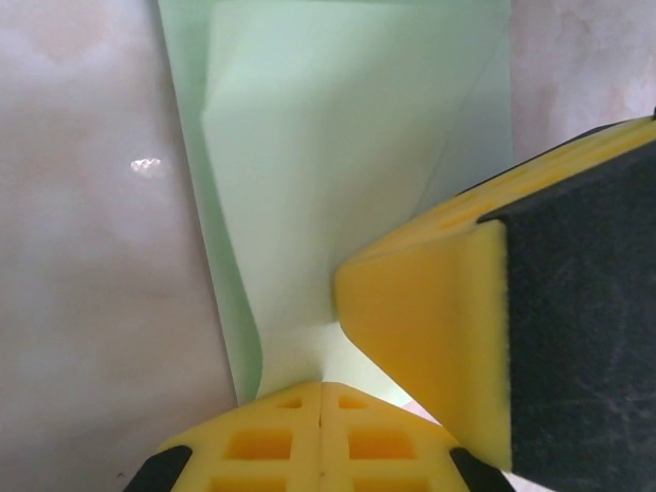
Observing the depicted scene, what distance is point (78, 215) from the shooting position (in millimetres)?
62

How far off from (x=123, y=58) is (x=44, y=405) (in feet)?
0.182

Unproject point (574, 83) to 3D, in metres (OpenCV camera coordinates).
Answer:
(0.081, -0.053, 0.138)

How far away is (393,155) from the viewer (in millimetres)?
97

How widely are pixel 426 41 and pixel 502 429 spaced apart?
8.5 centimetres

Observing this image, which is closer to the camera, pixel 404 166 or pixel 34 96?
pixel 34 96

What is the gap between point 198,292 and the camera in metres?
0.075

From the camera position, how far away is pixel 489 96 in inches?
4.50

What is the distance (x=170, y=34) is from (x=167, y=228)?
3.1cm

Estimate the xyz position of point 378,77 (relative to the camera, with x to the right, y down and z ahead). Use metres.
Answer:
(0.011, -0.037, 0.092)

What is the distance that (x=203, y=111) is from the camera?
71mm

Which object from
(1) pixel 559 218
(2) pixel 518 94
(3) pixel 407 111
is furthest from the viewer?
(2) pixel 518 94

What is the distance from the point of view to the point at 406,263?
65mm

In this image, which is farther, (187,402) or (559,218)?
(187,402)

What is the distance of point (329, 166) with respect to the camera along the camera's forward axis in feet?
0.287

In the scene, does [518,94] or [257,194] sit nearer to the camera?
[257,194]

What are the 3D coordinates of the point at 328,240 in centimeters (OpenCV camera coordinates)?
(0.0, -0.1, 9.0)

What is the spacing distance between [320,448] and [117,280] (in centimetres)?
4.2

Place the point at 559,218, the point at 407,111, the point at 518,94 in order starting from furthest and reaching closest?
the point at 518,94 > the point at 407,111 > the point at 559,218

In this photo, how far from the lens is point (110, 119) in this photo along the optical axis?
63 mm

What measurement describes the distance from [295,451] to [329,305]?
35 millimetres

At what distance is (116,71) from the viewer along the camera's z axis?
0.206 feet
